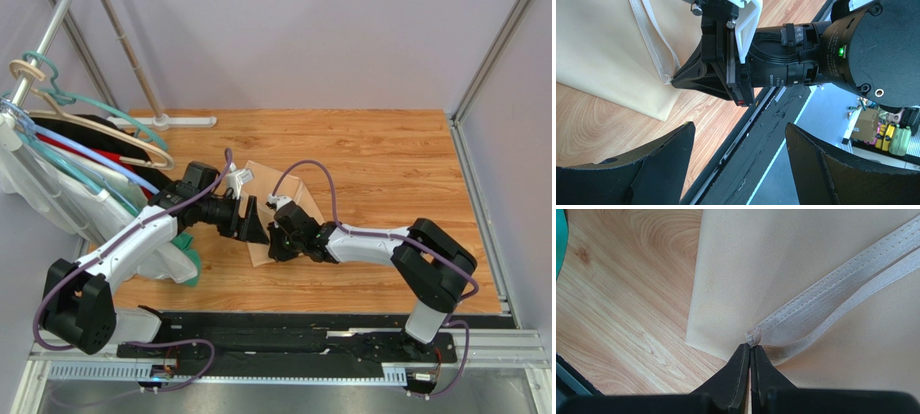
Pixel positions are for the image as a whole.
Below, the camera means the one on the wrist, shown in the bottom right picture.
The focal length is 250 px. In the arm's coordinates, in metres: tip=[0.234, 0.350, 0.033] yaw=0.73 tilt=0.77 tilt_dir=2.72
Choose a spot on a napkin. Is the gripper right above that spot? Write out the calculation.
Napkin: pixel (864, 376)
Where the gripper would land: (758, 344)
Gap right in the image ≈ 0.065 m
Gap up in the image ≈ -0.014 m
Image right, in the arm's axes = (cos(yaw), sin(yaw)) = (cos(0.73), sin(0.73)) = (0.745, 0.667)
Image up, in the arm's axes = (-sin(yaw), cos(yaw)) = (-0.667, 0.745)
Move = gap right × image right + gap up × image up = 0.065 × (0.745, 0.667) + (-0.014) × (-0.667, 0.745) = (0.058, 0.033) m
Goal = tip + move = (0.234, 0.350) + (0.058, 0.033) = (0.292, 0.383) m
Length of the move = √(0.058² + 0.033²) = 0.067 m
Lined up (within 0.02 m)? 0.067 ≥ 0.02, so no
